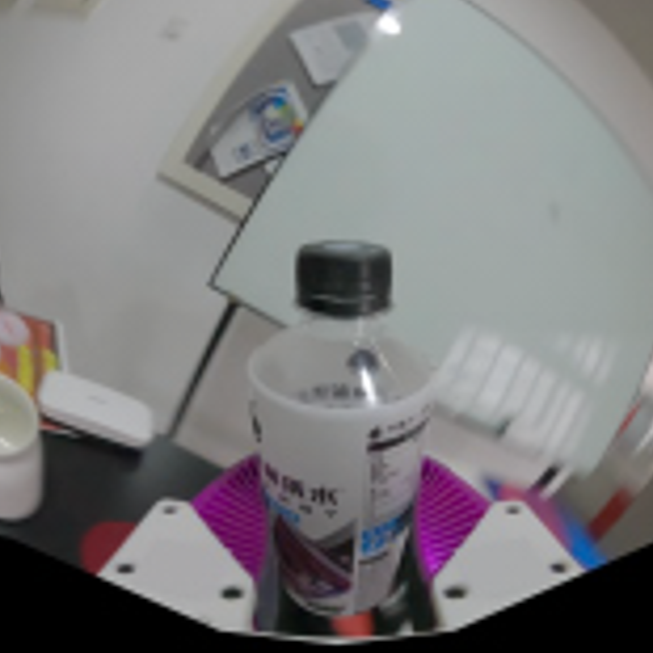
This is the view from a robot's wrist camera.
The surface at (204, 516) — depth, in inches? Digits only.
4.0
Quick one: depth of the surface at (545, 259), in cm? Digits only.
70.0
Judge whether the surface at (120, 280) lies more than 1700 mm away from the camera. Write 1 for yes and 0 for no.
0
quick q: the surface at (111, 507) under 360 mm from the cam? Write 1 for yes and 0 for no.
1
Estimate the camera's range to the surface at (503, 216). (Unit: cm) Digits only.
66.9
